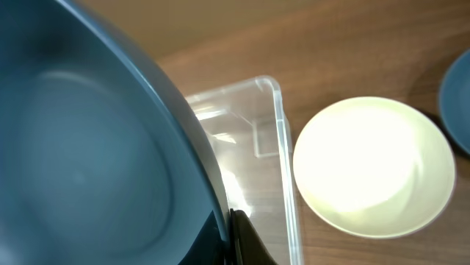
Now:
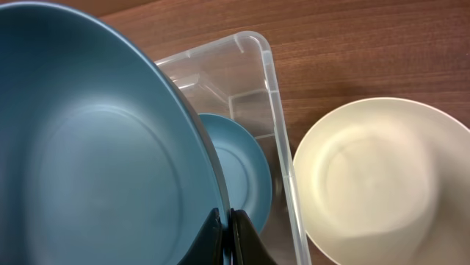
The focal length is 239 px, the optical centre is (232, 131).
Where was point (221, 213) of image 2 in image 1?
on the gripper
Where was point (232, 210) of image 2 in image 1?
on the gripper
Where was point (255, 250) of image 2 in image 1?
on the gripper
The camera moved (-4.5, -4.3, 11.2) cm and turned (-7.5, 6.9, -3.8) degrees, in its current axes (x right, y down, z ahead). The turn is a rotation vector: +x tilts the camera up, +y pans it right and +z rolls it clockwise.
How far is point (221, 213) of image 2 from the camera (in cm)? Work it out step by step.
Same point in image 1: it moves with the camera, so can't triangulate
Depth by eye: about 8.0 cm
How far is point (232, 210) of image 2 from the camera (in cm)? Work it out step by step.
Same point in image 1: it moves with the camera, so can't triangulate
Depth by eye: about 8.8 cm
